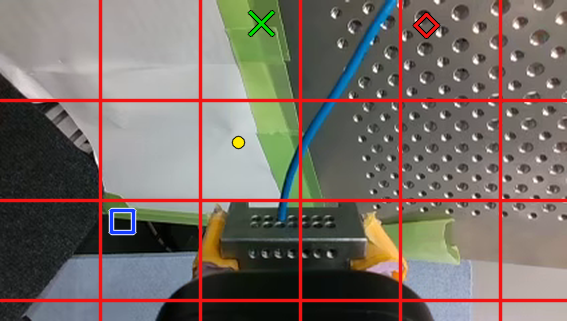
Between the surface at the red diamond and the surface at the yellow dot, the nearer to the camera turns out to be the surface at the red diamond.
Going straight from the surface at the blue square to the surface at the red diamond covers 741 mm.
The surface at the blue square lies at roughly 823 mm from the camera.
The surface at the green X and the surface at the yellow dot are 121 mm apart.
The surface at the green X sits 271 mm from the camera.
